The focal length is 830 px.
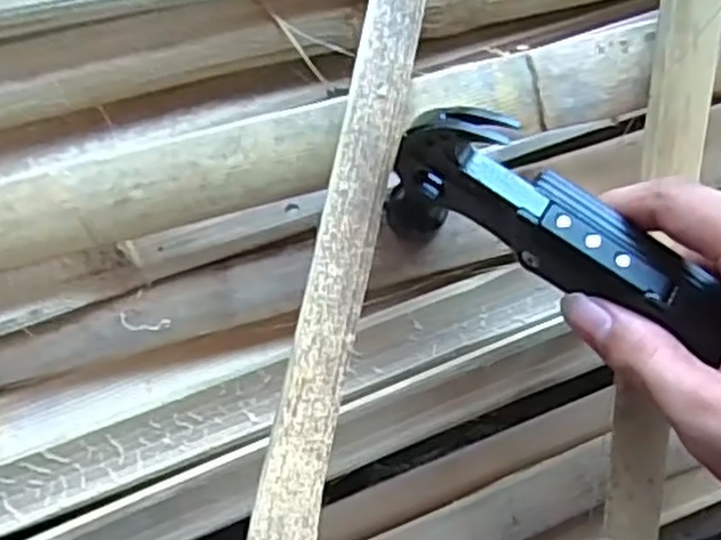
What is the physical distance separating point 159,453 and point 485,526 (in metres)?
0.133

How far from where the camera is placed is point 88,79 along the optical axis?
304 mm

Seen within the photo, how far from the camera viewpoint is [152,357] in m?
0.328

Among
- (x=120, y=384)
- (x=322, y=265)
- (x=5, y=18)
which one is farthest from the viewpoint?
(x=120, y=384)

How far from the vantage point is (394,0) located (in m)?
0.279

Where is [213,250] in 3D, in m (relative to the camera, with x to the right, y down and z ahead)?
(-0.051, -0.006, 0.314)

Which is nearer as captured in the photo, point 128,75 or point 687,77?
point 687,77

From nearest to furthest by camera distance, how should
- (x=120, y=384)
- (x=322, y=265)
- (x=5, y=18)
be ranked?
(x=322, y=265) → (x=5, y=18) → (x=120, y=384)

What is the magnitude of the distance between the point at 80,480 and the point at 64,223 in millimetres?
97

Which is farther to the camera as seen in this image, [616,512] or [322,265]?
[616,512]

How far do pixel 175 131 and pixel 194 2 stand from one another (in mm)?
46

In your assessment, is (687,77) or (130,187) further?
(130,187)

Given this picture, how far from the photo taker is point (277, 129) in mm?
289

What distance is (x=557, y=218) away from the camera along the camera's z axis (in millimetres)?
254

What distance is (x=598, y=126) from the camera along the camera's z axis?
304 millimetres

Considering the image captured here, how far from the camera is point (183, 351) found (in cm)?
32.8

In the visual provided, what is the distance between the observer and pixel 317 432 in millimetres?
257

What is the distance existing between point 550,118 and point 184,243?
0.138 meters

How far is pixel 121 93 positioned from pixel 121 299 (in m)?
0.072

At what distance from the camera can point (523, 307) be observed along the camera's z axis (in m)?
0.315

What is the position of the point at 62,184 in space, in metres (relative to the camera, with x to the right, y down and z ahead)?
(-0.095, -0.027, 0.298)

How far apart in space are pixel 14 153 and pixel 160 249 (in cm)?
5.8

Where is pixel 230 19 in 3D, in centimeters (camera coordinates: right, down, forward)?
(-4.1, -8.2, 29.7)
